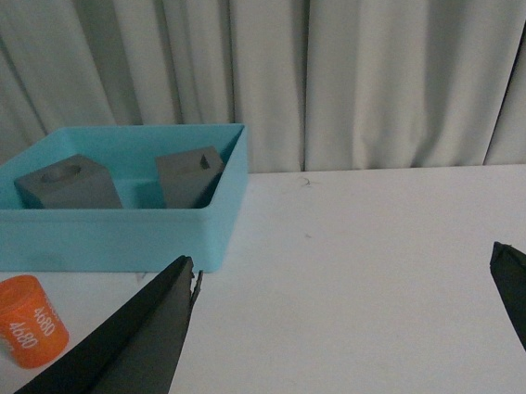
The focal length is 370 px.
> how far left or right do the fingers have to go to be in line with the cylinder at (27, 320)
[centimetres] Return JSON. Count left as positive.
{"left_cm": 24.9}
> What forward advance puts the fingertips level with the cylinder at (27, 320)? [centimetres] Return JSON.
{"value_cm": 14.1}
